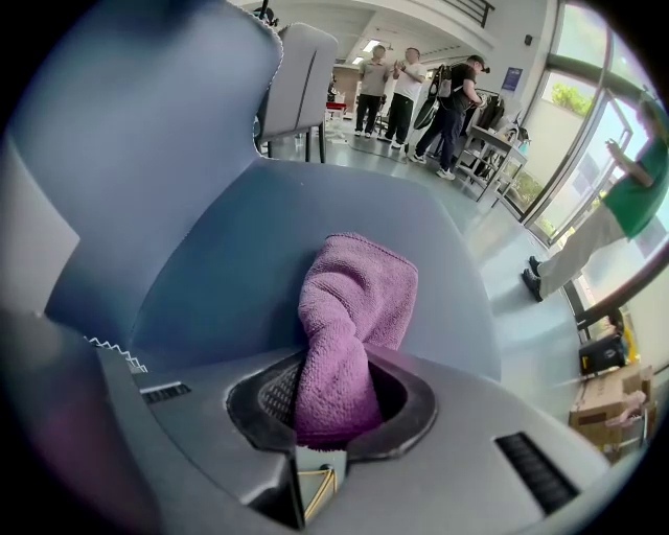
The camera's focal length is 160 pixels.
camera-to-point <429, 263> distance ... 16.7 cm
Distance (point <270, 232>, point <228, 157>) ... 16.1 cm
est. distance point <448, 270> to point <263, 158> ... 36.3 cm
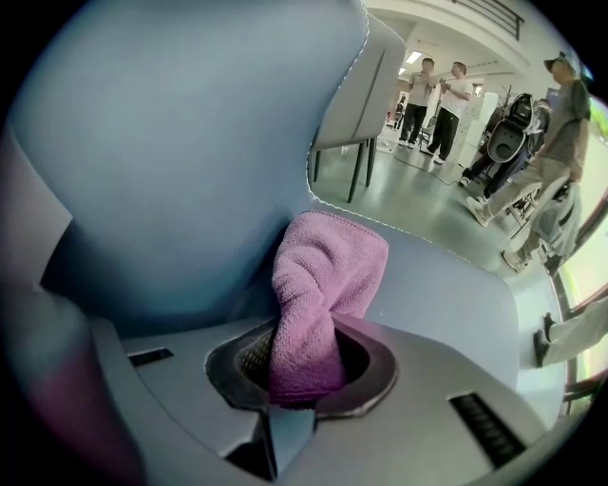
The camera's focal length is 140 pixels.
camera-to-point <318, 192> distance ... 94.9 cm
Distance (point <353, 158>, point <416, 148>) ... 166.8 cm
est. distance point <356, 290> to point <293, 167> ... 11.9 cm
